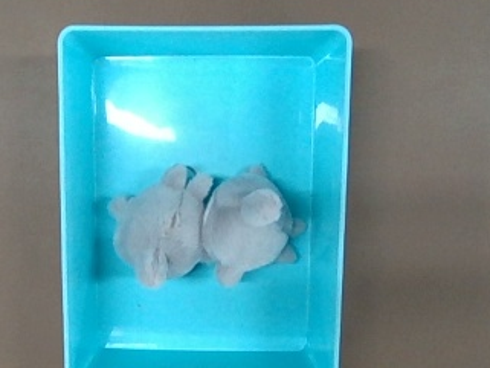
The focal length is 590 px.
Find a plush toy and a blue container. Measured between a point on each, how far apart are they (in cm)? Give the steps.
Plush toy: at (209, 231), depth ≈ 54.0 cm
Blue container: at (78, 235), depth ≈ 55.0 cm
Offset in the image plane ≈ 12.1 cm
Depth offset = 55.0 − 54.0 = 1.0 cm
Distance = √(offset in the image plane² + depth offset²) = √(12.1² + 1.0²) = 12.1 cm
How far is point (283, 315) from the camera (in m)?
0.62
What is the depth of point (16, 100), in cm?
59.2
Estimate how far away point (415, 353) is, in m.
0.62
